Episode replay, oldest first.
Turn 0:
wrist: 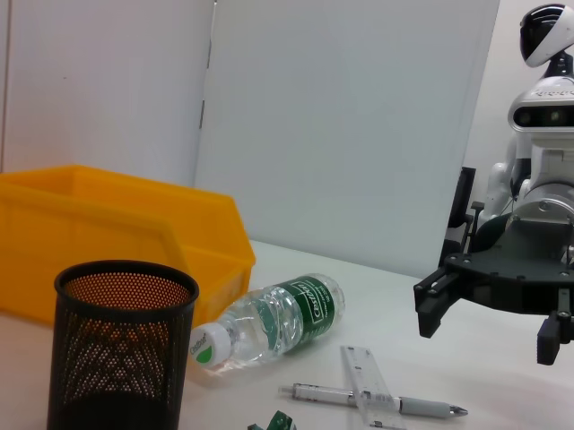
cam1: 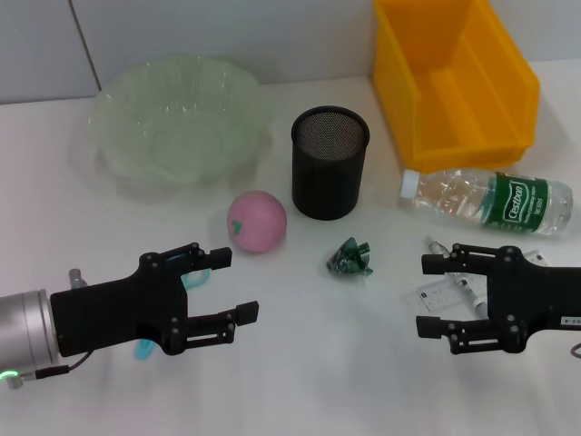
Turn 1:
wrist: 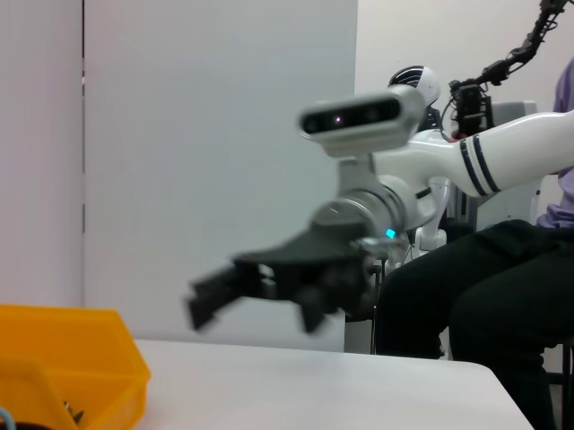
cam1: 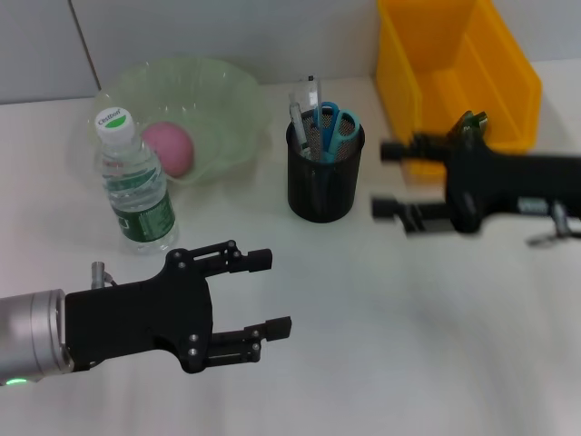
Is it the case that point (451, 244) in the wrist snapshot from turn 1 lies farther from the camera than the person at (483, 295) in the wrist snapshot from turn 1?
Yes.
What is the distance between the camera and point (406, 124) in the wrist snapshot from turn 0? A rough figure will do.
Roughly 0.77 metres from the viewpoint.
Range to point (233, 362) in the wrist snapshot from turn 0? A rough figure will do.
That's 0.44 metres.
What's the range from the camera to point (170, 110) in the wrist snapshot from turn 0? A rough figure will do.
0.77 metres or so.
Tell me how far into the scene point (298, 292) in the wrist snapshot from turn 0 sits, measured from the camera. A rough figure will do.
Its depth is about 0.49 metres.
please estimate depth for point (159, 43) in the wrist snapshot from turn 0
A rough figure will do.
Maybe 0.70 metres.
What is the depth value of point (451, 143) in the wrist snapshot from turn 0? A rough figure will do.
Its depth is about 0.75 metres.
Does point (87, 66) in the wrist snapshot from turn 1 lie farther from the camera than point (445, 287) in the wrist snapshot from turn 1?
No.
